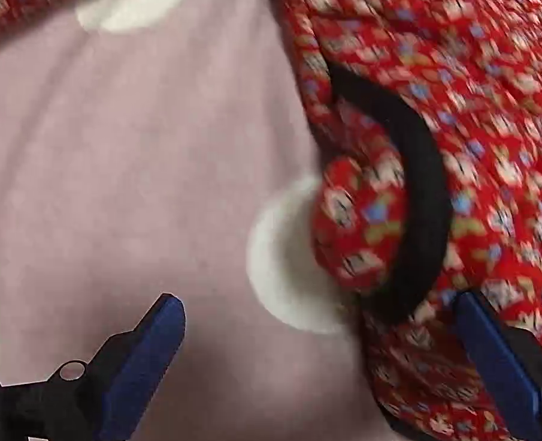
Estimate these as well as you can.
the surface at x=278, y=227/the surface at x=481, y=302 farther from lens = the surface at x=278, y=227
3D distance between the surface at x=47, y=255 and the surface at x=278, y=227 = 10 centimeters
the surface at x=135, y=285 range from camera = 15 centimeters
the surface at x=148, y=365 camera range = 9 centimeters
d(the surface at x=135, y=285, the surface at x=148, y=365) = 6 centimeters
the surface at x=47, y=255 depth from viewpoint = 14 centimeters
